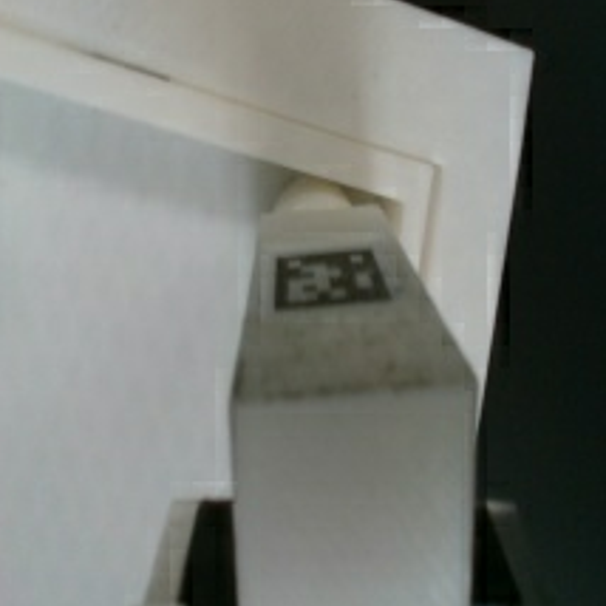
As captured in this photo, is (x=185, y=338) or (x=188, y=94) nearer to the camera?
(x=188, y=94)

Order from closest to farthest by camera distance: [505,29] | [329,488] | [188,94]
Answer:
1. [329,488]
2. [188,94]
3. [505,29]

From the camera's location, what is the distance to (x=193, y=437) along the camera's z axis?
0.153 meters

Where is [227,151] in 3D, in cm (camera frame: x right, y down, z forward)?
(-2.3, -2.7, 14.0)

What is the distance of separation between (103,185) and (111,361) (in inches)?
1.27

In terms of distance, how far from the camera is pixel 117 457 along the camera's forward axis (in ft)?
0.503

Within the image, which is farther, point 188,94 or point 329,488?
point 188,94

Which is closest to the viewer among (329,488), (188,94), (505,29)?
(329,488)

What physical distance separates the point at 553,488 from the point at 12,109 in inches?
7.70

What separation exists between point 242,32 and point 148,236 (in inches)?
2.09

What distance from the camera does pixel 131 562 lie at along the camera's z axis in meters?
0.159

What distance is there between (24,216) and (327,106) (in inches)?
3.81

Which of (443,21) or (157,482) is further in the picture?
(157,482)

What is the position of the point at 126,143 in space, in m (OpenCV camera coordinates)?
(-0.054, -0.028, 0.138)

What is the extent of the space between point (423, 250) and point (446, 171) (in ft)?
0.043

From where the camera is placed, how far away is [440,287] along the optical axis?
12.3 centimetres

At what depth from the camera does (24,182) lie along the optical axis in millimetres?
139

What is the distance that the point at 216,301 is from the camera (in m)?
0.147

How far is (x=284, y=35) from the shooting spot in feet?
0.366

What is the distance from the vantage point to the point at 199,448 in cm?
15.4

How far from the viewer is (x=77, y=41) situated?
11.0cm

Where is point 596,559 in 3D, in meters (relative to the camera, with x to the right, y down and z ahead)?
(0.113, 0.056, 0.171)

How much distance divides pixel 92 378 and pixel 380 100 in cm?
10.5
